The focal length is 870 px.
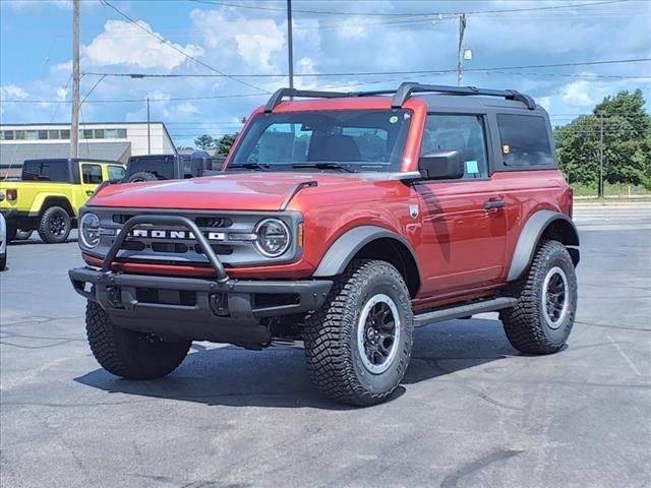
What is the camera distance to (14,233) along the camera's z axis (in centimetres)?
2130

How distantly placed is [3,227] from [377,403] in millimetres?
10489

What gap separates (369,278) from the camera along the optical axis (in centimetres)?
532

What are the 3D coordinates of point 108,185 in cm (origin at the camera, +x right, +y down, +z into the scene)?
(-153, -41, 611)

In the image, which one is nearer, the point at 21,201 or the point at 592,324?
the point at 592,324

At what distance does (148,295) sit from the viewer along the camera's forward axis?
5.25m

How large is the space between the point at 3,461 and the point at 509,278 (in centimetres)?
398

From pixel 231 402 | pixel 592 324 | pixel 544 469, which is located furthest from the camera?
pixel 592 324

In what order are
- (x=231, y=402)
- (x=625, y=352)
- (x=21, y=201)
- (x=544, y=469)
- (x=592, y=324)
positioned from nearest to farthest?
(x=544, y=469)
(x=231, y=402)
(x=625, y=352)
(x=592, y=324)
(x=21, y=201)

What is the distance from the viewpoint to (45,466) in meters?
4.49

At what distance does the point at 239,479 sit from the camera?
419 centimetres

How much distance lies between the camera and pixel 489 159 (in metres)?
6.94

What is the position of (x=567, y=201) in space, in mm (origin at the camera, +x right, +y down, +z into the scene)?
(2109, -369, 7578)

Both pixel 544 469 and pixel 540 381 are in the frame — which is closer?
pixel 544 469

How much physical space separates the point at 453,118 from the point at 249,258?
2.48 metres

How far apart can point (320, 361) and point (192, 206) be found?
1.19m

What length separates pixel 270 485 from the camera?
4.10m

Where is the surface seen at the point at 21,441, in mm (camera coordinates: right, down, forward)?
(-1726, 1124, 4934)

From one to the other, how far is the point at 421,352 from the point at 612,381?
5.49 ft

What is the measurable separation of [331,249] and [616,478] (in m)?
1.99

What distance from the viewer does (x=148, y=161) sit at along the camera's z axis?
21375 millimetres

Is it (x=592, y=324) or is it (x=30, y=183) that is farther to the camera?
(x=30, y=183)

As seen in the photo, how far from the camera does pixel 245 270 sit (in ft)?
16.3
